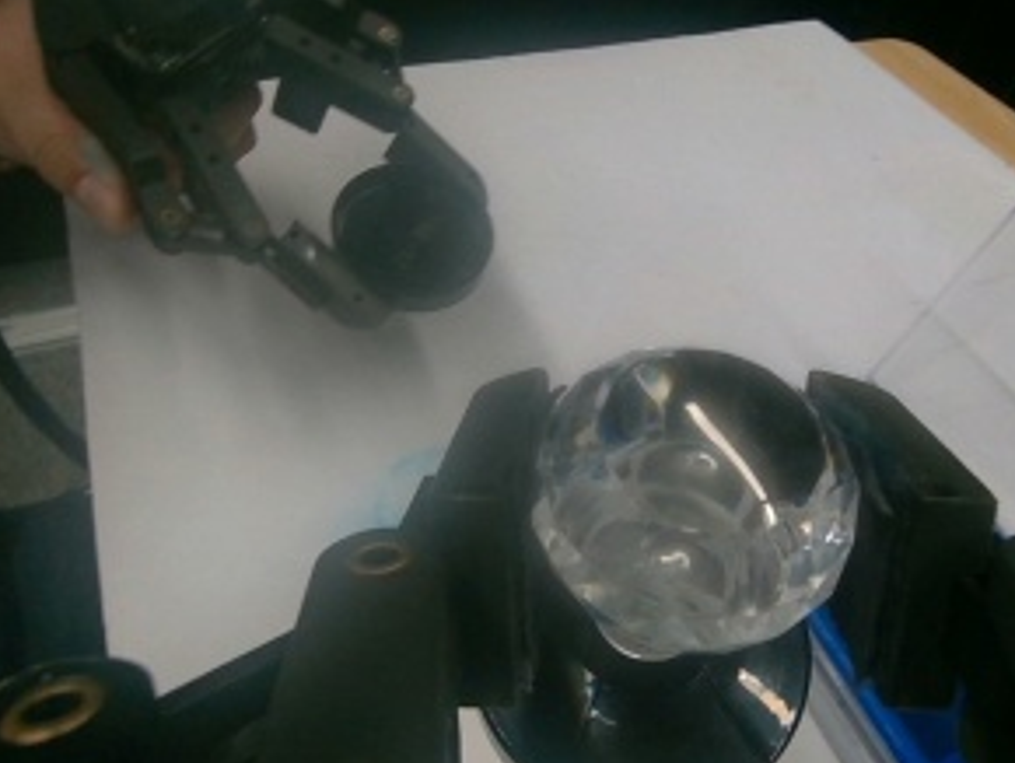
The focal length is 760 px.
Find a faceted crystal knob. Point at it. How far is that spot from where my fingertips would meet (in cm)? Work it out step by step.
Where the fingertips would meet: pixel (674, 456), depth ≈ 11.2 cm
Faceted crystal knob: pixel (694, 509), depth ≈ 8.2 cm
Forward = object depth - fingertip depth = 8.2 - 11.2 = -3.0 cm
Right of the fingertips ≈ 0.0 cm
Down from the fingertips ≈ 0.4 cm
Total distance = sqrt(forward^2 + right^2 + down^2) = sqrt((-3.0)^2 + 0.0^2 + 0.4^2) = 3.0 cm
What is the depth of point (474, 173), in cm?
26.8
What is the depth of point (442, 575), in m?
0.070
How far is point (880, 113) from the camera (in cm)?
48.3
